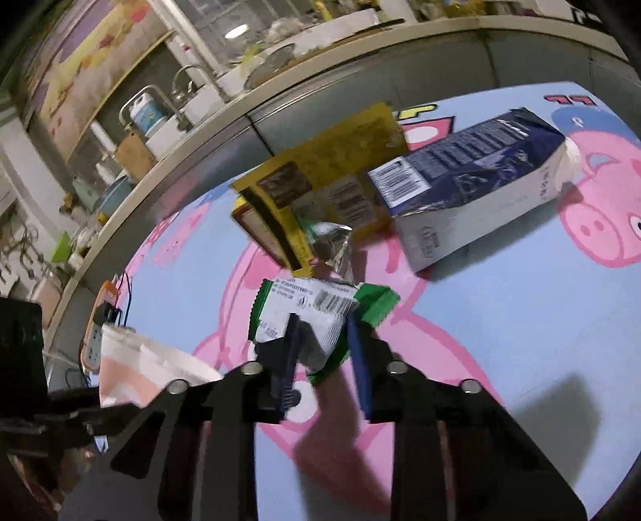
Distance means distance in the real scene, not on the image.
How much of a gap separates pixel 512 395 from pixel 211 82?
1170 millimetres

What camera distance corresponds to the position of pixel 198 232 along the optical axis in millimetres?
352

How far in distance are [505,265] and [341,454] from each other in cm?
12.4

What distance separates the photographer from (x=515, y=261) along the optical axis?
100 mm

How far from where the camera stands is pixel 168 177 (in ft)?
1.934

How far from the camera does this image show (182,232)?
16.04 inches

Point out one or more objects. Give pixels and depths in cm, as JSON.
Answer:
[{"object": "green-and-white wrapper", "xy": [316, 316], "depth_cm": 12.4}]

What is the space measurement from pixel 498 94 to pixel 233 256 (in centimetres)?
37.0

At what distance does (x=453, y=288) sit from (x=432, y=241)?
0.028 meters

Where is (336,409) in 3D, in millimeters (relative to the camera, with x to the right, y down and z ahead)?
(7, 73, 107)

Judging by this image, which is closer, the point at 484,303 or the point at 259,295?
the point at 484,303

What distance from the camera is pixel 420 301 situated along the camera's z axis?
0.120 meters

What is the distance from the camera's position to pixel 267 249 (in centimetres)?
17.8

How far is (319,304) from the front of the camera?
127mm

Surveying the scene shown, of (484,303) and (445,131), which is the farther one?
(445,131)

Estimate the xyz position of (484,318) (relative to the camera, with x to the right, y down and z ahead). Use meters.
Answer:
(0.076, 0.026, 0.096)

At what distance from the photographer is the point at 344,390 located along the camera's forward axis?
112 mm

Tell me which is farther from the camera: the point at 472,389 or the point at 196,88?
the point at 196,88
